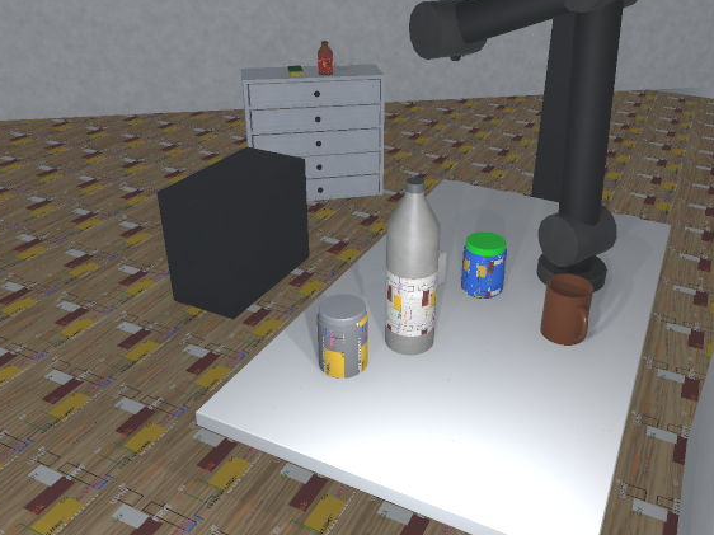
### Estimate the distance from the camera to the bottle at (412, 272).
3.6 ft.

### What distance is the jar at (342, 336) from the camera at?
3.5 ft.

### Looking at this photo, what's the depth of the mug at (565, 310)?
3.8 ft.

